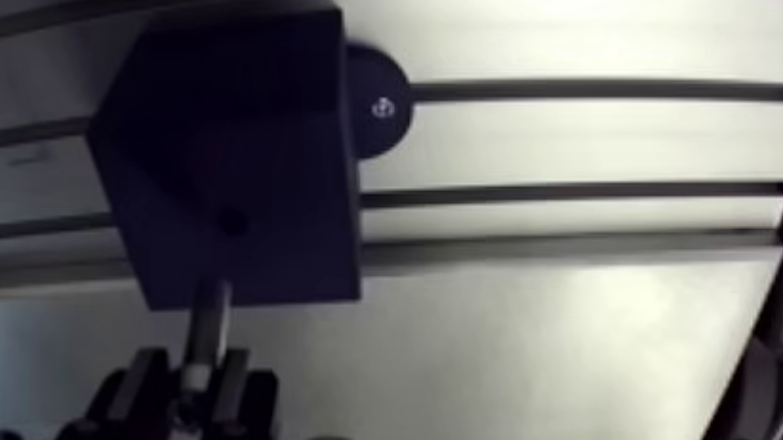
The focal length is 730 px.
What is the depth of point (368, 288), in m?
0.327
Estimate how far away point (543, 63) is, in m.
0.251
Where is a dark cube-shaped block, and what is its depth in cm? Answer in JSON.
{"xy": [220, 132], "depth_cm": 19.9}
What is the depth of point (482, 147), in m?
0.280
